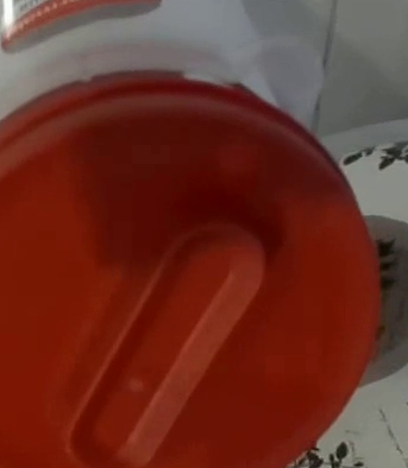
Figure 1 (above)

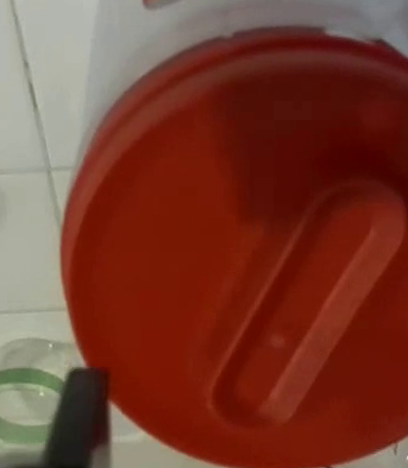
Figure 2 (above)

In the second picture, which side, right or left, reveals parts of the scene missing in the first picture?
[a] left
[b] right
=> a
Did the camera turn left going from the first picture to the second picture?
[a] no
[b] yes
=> b
